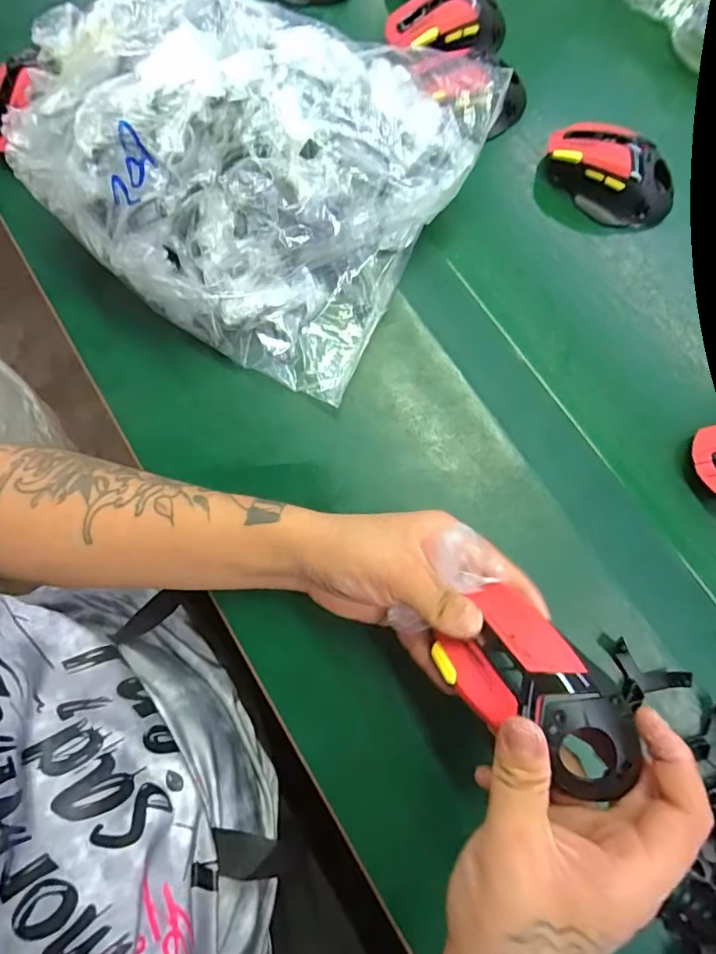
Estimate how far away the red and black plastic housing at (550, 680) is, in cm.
26.7
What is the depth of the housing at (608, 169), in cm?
43.6
